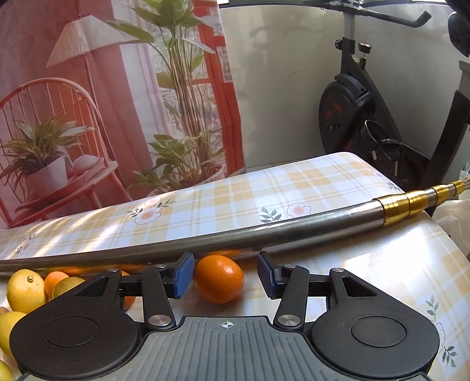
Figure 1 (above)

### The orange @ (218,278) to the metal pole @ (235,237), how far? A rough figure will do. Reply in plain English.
Between the orange @ (218,278) and the metal pole @ (235,237), the distance is 2 inches.

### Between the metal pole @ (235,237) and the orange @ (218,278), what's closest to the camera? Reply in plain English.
Of the metal pole @ (235,237) and the orange @ (218,278), the camera is closer to the orange.

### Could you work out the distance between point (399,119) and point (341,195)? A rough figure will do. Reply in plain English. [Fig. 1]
Between point (399,119) and point (341,195), the distance is 34 inches.

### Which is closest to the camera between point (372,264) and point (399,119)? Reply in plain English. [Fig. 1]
Of the two, point (372,264) and point (399,119), the one nearest the camera is point (372,264).

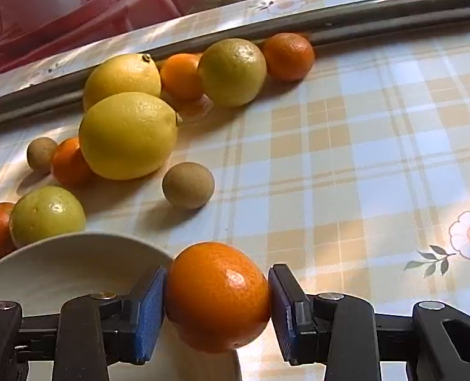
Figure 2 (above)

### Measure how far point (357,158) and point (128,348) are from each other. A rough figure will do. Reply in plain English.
Between point (357,158) and point (128,348), the distance is 7 inches.

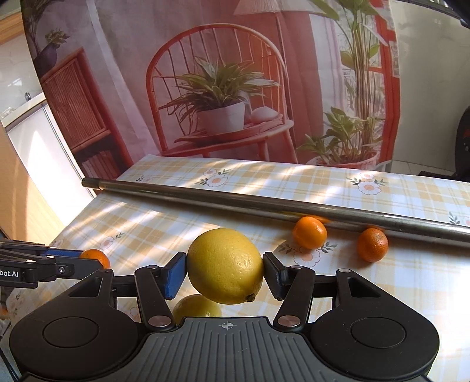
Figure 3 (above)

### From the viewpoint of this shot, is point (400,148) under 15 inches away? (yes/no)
no

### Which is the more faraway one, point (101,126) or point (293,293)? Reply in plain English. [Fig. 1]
Between point (101,126) and point (293,293), the more distant from the lens is point (101,126).

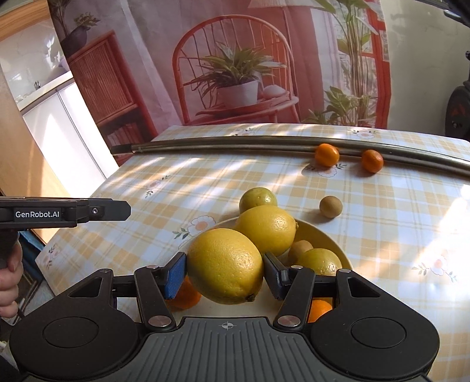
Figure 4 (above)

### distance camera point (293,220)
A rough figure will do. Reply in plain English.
The camera sees point (293,220) at a depth of 8 inches.

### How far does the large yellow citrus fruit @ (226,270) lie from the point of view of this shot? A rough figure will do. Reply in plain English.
Seen from the camera, the large yellow citrus fruit @ (226,270) lies at a depth of 4 inches.

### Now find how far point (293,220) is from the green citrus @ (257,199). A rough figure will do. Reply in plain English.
The distance from the green citrus @ (257,199) to point (293,220) is 2 inches.

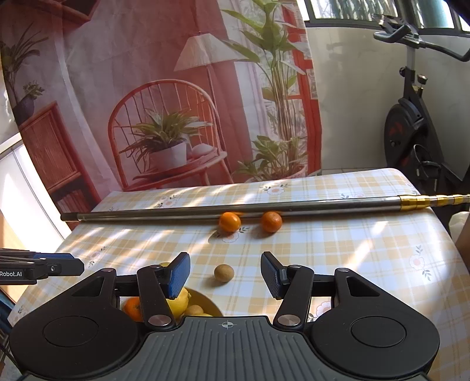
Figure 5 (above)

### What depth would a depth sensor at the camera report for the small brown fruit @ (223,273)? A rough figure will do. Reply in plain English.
In camera coordinates, the small brown fruit @ (223,273) has a depth of 12 inches.

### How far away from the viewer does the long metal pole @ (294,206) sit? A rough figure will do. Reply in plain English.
Measured from the camera, the long metal pole @ (294,206) is 15 inches away.

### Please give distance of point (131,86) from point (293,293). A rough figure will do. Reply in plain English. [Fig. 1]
A straight line from point (131,86) to point (293,293) would be 26 inches long.

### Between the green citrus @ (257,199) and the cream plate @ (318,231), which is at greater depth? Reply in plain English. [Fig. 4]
Comparing the green citrus @ (257,199) with the cream plate @ (318,231), the object at greater depth is the green citrus.

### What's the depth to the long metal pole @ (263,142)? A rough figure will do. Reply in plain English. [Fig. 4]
Seen from the camera, the long metal pole @ (263,142) lies at a depth of 15 inches.

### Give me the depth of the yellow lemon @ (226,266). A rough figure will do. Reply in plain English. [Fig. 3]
From the look of it, the yellow lemon @ (226,266) is 4 inches from the camera.

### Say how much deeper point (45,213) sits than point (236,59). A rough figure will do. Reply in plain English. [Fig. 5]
How much farther point (45,213) is than point (236,59) from the camera: 14 inches.

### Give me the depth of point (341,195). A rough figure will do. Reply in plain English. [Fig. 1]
The distance between the lens and point (341,195) is 9 inches.

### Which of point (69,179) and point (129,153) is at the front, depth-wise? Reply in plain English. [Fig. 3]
Of point (69,179) and point (129,153), nearest the camera position is point (129,153).

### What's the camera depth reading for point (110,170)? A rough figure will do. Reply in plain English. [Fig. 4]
The range from the camera to point (110,170) is 50 inches.

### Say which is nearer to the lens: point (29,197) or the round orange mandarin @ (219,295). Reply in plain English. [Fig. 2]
Of point (29,197) and the round orange mandarin @ (219,295), the camera is closer to the round orange mandarin @ (219,295).

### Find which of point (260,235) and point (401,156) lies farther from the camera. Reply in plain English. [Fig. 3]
Depth comparison of point (260,235) and point (401,156): the farther is point (401,156).

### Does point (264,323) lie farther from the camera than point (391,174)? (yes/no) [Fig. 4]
no

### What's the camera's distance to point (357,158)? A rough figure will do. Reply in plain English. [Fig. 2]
From the look of it, point (357,158) is 10 inches from the camera.

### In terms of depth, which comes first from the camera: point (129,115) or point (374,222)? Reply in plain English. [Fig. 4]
Of point (129,115) and point (374,222), nearest the camera position is point (374,222).

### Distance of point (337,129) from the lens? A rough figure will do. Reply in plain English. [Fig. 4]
The range from the camera to point (337,129) is 16 inches.

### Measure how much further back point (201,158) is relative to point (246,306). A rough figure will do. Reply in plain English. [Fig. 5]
The front-to-back separation from point (246,306) back to point (201,158) is 22 inches.

